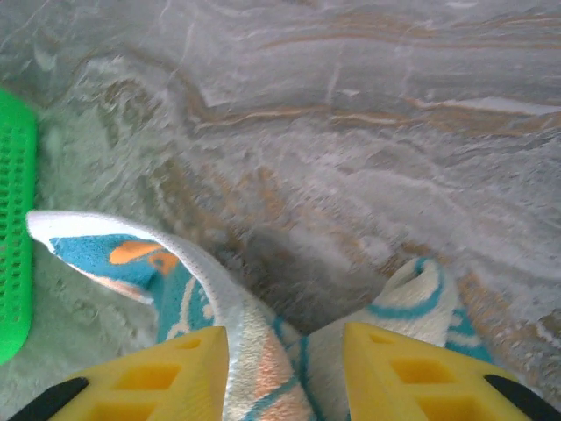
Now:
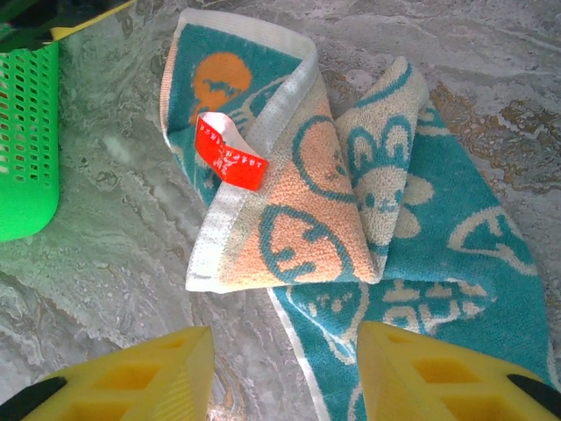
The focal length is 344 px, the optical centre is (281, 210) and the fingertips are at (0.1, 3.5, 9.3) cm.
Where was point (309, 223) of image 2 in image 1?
out of view
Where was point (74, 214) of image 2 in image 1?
[47, 343]
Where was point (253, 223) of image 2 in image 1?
out of view
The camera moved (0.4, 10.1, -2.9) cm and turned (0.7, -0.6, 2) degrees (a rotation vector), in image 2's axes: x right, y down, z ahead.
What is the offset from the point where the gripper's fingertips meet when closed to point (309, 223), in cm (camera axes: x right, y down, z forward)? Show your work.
In image 1: out of view, so can't triangulate
Depth ≈ 16.4 cm
Right of the camera = (x − centre x) × depth / focal length = (309 − 281) × 16.4 / 344 = 1.3 cm
Down from the camera = (y − centre y) × depth / focal length = (223 − 210) × 16.4 / 344 = 0.6 cm
From the fingertips = (right, down, depth) − fingertips = (1.3, 0.6, 16.4) − (0.1, 3.5, 9.3) = (1.2, -2.9, 7.1) cm
Would closing now pinch that exact spot? no
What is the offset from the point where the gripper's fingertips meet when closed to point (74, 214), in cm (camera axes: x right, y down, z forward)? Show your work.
In image 1: (47, 343)
Lens distortion: small
Without the rotation = (47, 343) rotated by (-0.7, 0.6, -2) degrees = (56, 355)
Parallax in y = 355 − 214 = 141 px
Pixels from centre = 355 − 210 = 145 px
Depth = (focal length × move down − pixels from centre × move ahead) / parallax = (344 × 10.1 − 145 × (-2.9)) / 141 = (3474.4 − (-420.5)) / 141 = 3894.9 / 141 = 27.6 cm
Right of the camera ≈ -16.9 cm
Down from the camera ≈ 0.3 cm
From the fingertips = (right, down, depth) − fingertips = (-16.9, 0.3, 27.6) − (0.1, 3.5, 9.3) = (-17.0, -3.2, 18.3) cm
Would closing now pinch that exact spot? no
